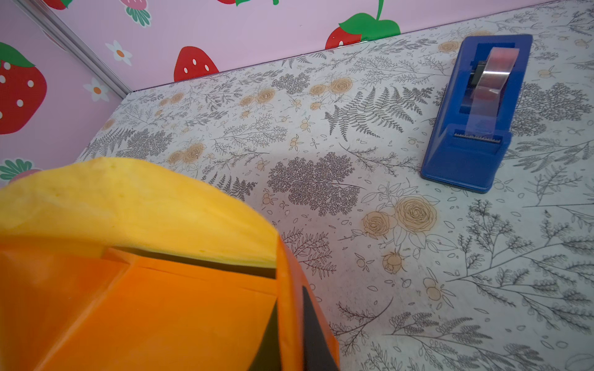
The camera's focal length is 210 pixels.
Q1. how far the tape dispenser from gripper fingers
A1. About 20.7 centimeters straight-line.

